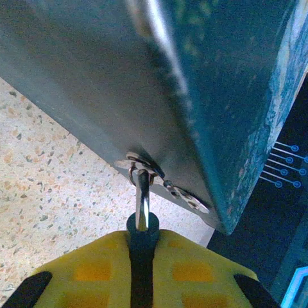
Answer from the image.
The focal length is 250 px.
<question>What's the depth of the painted tin seen at <222, 77> in this frame, in millimeters? Number only.</question>
<answer>44</answer>
<question>In the image from the wrist camera, what shift lines the gripper up on the padlock seen at <143, 227>, in millimeters?</question>
<answer>right 0 and up 16</answer>
<question>Is the painted tin seen at <222, 77> on the gripper's right or left side?</question>
<answer>right</answer>
<question>From fingertips to the silver shackle seen at <142, 195>, what's the distance, in millimeters? Number only.</question>
<answer>23</answer>
